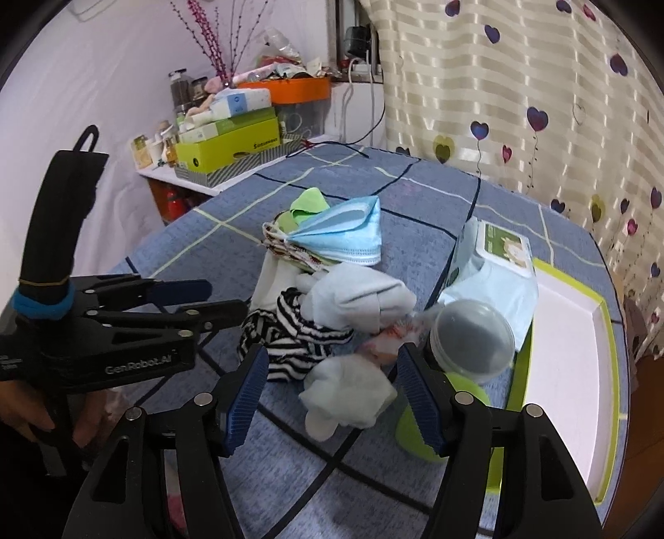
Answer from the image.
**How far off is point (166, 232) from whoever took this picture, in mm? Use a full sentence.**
From the viewpoint of this photo, point (166, 232) is 376 mm away.

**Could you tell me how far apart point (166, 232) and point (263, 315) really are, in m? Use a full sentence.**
Between point (166, 232) and point (263, 315), the distance is 0.299 m.

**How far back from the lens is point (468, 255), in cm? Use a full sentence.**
Measured from the camera, point (468, 255) is 23.3 cm away.

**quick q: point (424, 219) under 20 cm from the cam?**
No

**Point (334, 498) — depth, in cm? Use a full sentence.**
Point (334, 498) is at a depth of 13.4 cm.

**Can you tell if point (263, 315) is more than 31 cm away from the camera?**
No

